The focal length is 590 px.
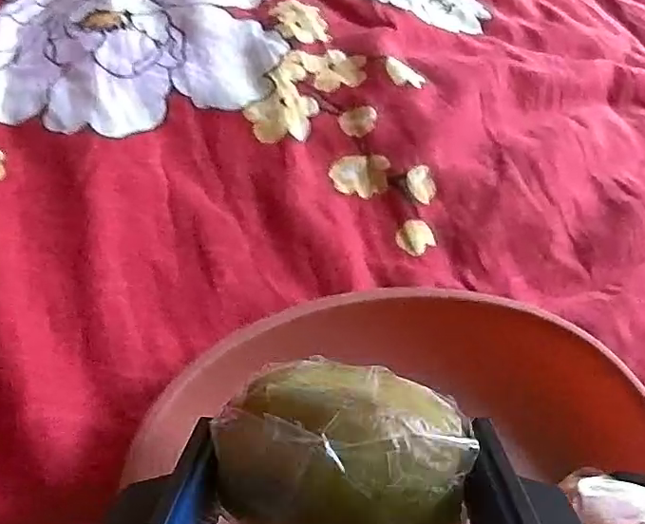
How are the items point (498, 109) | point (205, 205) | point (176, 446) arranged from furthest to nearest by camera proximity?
point (498, 109) > point (205, 205) > point (176, 446)

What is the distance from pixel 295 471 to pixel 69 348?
0.276ft

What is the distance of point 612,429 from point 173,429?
0.13 meters

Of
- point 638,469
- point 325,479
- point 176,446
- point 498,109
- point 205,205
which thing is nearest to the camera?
point 325,479

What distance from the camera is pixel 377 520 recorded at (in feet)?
0.30

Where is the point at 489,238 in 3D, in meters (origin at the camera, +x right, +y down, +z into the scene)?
(0.063, -0.009, 0.215)

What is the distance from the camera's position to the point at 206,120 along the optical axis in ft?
0.69

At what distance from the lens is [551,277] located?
215 mm

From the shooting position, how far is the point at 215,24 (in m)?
0.25

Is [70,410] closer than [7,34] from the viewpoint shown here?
Yes

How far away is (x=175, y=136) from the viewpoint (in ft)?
0.67

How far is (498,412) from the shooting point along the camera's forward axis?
170mm

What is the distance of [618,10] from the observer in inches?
16.78

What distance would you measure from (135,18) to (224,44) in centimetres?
4.5

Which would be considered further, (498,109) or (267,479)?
(498,109)

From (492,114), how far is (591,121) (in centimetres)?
6.7

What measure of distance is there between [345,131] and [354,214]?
0.04m

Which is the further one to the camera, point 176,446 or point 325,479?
point 176,446

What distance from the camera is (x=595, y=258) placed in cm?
22.2

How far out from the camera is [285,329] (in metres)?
0.15

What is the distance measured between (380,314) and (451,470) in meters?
0.07

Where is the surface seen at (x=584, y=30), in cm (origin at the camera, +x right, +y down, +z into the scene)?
(18.0, -16.3, 35.5)

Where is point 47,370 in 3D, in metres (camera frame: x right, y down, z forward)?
(-0.072, 0.028, 0.139)
